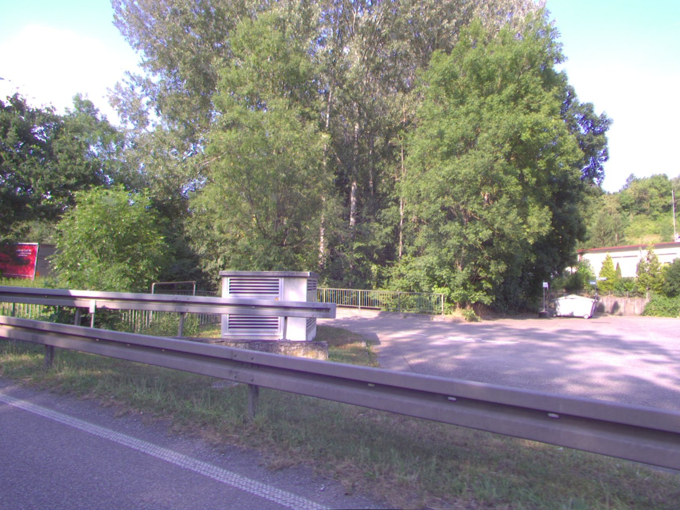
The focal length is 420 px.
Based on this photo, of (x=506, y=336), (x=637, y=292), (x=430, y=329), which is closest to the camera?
(x=506, y=336)

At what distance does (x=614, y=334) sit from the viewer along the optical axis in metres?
16.0

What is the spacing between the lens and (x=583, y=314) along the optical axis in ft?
82.0

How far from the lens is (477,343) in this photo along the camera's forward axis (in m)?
13.1

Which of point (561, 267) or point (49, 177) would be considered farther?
point (561, 267)

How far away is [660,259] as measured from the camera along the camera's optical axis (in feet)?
127

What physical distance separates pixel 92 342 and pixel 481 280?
21.0 meters

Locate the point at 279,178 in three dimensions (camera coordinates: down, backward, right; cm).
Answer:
(-209, -1212, -172)

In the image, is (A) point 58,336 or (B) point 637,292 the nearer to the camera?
(A) point 58,336

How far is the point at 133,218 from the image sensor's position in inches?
604

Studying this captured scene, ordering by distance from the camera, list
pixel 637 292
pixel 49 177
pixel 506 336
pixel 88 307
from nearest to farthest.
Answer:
pixel 88 307
pixel 506 336
pixel 49 177
pixel 637 292

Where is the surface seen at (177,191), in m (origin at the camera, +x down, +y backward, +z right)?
(-4.89, -34.65, -13.04)

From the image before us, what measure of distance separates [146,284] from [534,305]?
24.8 m

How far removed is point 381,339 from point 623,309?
3869cm

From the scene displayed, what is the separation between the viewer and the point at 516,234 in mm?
18386

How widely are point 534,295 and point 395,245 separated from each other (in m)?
11.2

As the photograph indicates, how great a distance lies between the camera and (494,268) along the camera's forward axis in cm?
1924

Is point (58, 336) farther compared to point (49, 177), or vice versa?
point (49, 177)

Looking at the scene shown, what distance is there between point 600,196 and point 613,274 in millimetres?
21420

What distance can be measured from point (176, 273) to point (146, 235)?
1606 cm

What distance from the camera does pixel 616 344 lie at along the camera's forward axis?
1320 centimetres

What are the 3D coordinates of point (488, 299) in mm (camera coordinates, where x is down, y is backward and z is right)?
(2210, -20960, 7668)

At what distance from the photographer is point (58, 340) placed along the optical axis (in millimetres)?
5875
